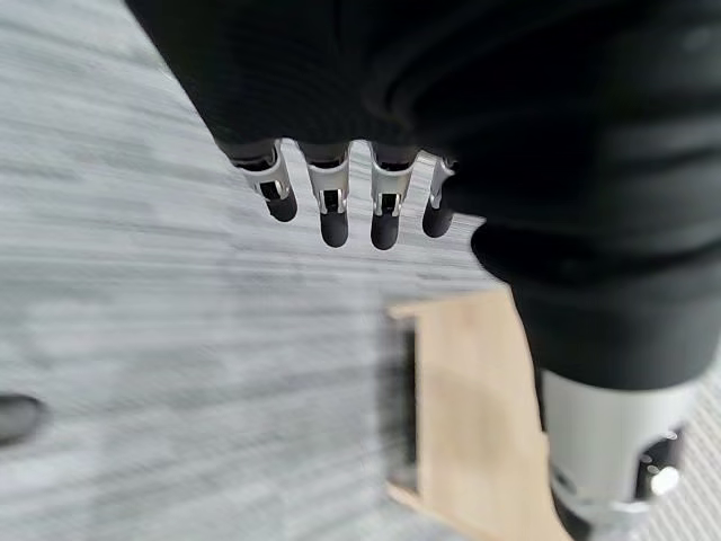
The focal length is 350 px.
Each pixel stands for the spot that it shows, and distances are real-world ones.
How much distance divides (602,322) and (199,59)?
101mm

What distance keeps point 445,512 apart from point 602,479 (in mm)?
622

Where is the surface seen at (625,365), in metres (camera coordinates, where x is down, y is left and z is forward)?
(0.018, -0.063, 0.086)

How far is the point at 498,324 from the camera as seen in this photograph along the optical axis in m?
0.59

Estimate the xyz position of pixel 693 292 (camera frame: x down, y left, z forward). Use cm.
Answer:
(0.0, -6.7, 7.2)

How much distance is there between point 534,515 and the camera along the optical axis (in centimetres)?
50.9

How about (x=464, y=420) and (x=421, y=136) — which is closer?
(x=421, y=136)

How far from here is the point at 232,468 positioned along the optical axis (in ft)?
1.75

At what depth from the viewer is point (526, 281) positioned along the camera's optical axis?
0.09 m

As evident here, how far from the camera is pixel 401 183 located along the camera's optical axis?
156 mm

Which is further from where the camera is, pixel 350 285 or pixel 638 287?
pixel 350 285

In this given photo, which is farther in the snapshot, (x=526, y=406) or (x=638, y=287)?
(x=526, y=406)

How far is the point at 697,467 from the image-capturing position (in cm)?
38.0

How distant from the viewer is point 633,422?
3.82 inches

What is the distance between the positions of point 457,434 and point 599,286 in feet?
2.04

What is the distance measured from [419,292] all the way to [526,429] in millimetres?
361

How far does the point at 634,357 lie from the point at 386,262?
2.216 feet

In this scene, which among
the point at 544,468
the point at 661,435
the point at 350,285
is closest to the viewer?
the point at 661,435

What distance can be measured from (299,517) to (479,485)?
1.002 feet

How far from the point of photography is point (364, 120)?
0.08m

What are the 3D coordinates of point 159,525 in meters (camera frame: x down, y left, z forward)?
(0.315, 0.282, 0.476)

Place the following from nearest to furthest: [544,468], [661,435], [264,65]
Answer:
[264,65], [661,435], [544,468]

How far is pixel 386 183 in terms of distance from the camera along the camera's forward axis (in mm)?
155
